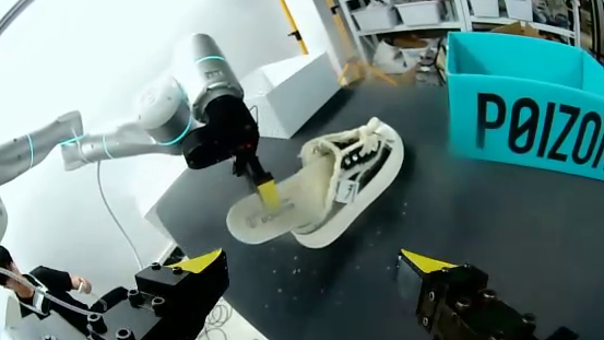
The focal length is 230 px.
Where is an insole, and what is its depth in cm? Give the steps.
Location: (252, 223)
Endpoints: (277, 185), (298, 225)
Apparent size = sqrt((298 - 277)**2 + (225 - 185)**2) = 45 px
Actual size ~ 6.0 cm
Depth = focal length * actual size / apparent size = 230 * 6.0 / 45 = 30.7 cm
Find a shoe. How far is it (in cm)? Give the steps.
Location: (364, 157)
Endpoints: (305, 145), (367, 206)
Apparent size = sqrt((367 - 305)**2 + (206 - 145)**2) = 87 px
Actual size ~ 13.6 cm
Depth = focal length * actual size / apparent size = 230 * 13.6 / 87 = 36.0 cm
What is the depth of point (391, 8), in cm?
167.1
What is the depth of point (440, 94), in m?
0.502
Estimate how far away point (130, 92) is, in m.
1.133
